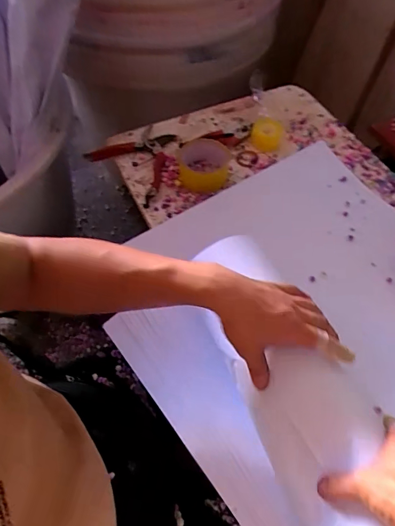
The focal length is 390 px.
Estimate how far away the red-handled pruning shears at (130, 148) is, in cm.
74.4
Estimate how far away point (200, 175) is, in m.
0.701
